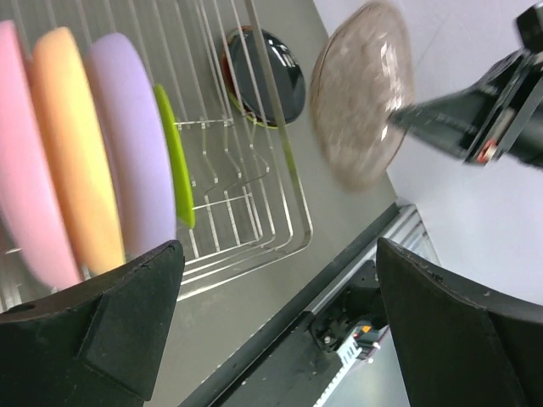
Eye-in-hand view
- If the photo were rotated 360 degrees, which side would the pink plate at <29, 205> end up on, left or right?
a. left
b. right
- a
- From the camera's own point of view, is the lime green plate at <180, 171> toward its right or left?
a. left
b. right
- a
